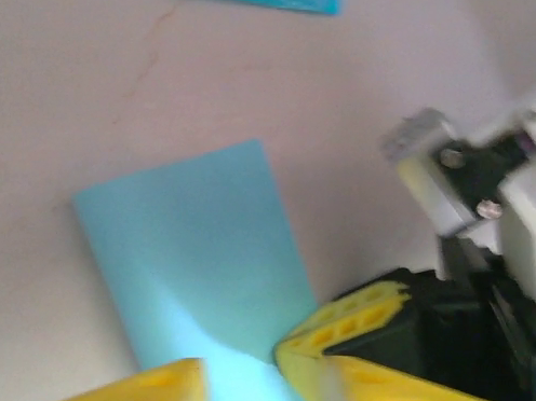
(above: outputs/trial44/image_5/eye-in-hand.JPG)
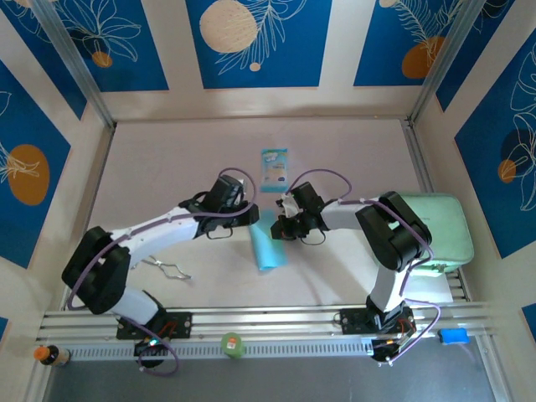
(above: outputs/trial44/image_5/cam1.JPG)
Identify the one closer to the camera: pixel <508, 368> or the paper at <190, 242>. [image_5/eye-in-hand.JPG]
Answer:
Pixel <508, 368>.
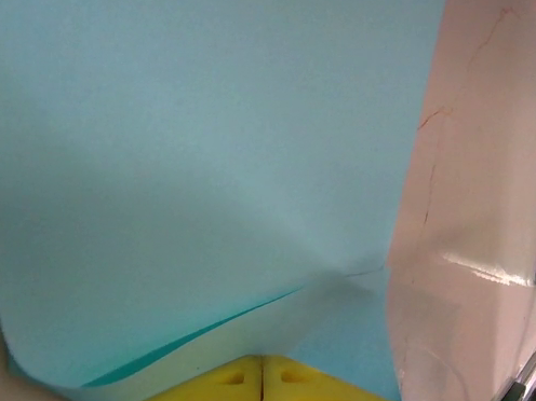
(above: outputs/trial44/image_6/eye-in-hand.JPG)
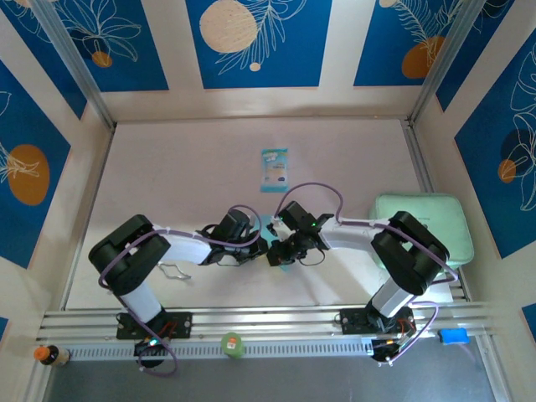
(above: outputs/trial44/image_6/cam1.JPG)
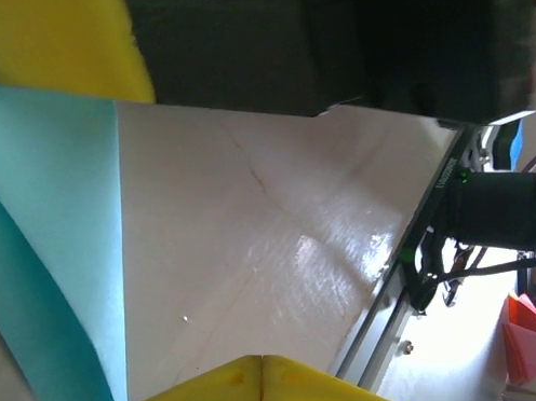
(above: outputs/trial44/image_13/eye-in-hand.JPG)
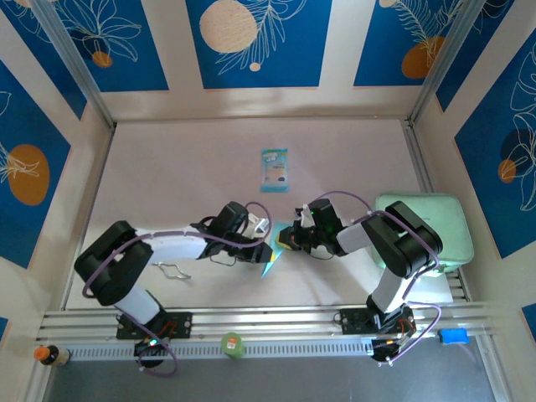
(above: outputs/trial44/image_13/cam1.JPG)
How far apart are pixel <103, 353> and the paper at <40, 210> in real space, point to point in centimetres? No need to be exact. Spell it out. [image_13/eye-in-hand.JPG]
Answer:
Four centimetres.
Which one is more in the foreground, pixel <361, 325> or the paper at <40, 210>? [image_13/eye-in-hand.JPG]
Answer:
The paper at <40, 210>.
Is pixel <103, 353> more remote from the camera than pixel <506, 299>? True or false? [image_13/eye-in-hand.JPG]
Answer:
False.
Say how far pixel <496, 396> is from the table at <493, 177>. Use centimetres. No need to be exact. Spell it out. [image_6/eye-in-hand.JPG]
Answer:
Twenty-six centimetres.
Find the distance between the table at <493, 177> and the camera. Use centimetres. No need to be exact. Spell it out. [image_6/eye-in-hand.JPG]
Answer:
Nineteen centimetres.
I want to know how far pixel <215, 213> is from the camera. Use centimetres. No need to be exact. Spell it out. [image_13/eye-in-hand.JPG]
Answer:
Fifteen centimetres.
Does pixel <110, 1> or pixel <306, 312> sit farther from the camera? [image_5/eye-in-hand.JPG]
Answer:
Pixel <306, 312>.
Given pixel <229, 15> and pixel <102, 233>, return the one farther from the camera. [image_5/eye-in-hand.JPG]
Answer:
Pixel <229, 15>.
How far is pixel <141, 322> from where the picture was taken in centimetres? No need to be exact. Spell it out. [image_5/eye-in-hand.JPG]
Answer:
Seventeen centimetres.
